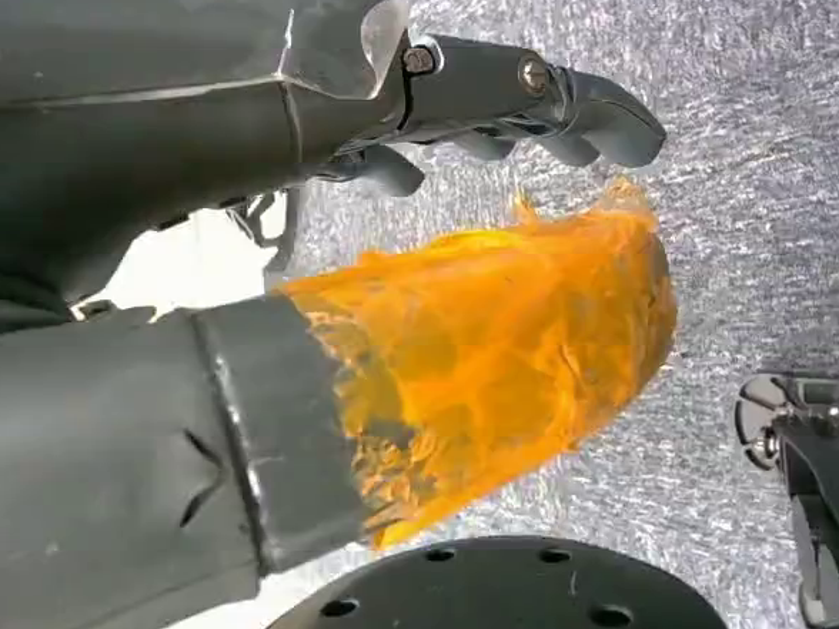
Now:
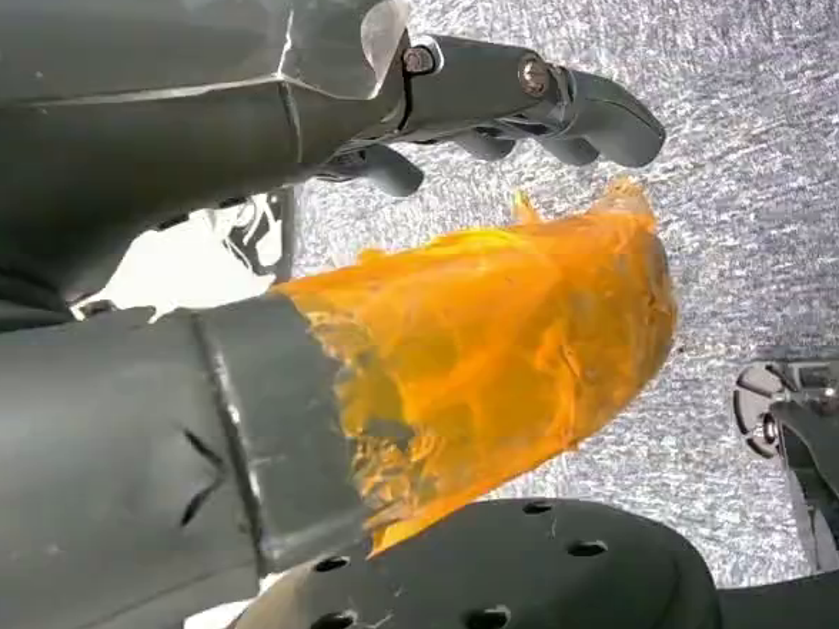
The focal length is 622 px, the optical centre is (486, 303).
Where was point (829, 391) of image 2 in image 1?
[834, 410]
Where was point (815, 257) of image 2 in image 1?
[829, 272]
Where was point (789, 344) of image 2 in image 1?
[796, 358]
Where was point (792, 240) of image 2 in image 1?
[807, 253]
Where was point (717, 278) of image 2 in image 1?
[727, 286]
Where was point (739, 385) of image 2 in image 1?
[742, 396]
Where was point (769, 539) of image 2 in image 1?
[760, 550]
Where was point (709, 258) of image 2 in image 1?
[721, 266]
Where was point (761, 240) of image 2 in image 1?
[775, 251]
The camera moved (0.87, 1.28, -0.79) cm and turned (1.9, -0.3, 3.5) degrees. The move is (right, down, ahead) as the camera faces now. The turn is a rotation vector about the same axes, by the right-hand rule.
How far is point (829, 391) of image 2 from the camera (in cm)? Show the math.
Same point in image 1: (834, 410)
Lens distortion: small
Corrected for the turn = (834, 410) rotated by (-1.9, 0.3, -3.5) degrees = (847, 410)
Parallax in y = 410 - 391 = 19 px
Pixels from centre = 410 - 303 = 107 px
Depth = (focal length * move down - pixels from centre * move ahead) / parallax = (622 * 1.28 - 107 * (-0.79)) / 19 = (796.16 - (-84.53)) / 19 = 880.69 / 19 = 46.4 cm
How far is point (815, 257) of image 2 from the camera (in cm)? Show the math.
Same point in image 1: (829, 272)
Lens distortion: small
Corrected for the turn = (829, 272) rotated by (-1.9, 0.3, -3.5) degrees = (831, 272)
Parallax in x = 831 - 815 = 16 px
Pixels from centre = 831 - 486 = 345 px
Depth = (focal length * move right - pixels from centre * move ahead) / parallax = (622 * 0.87 - 345 * (-0.79)) / 16 = (541.14 - (-272.55)) / 16 = 813.69 / 16 = 50.9 cm
